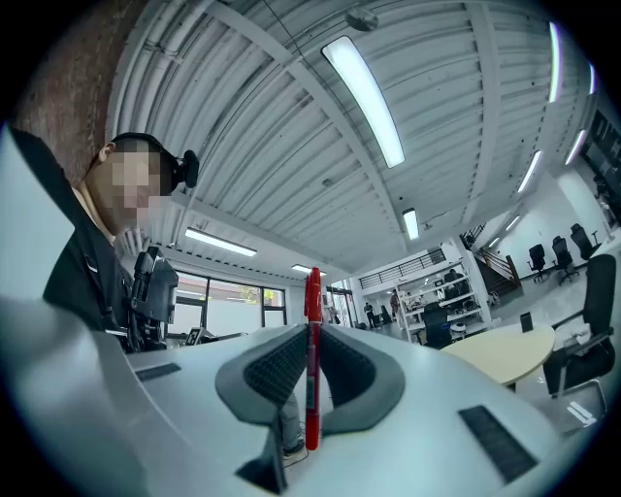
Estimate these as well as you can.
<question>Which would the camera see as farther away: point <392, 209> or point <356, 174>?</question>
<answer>point <392, 209></answer>
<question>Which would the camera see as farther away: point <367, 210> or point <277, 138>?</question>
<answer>point <367, 210></answer>
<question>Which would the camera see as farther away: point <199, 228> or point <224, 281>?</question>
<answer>point <224, 281></answer>
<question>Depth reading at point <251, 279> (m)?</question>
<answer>4.17 metres</answer>
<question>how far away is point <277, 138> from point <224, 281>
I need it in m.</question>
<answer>3.76 metres</answer>
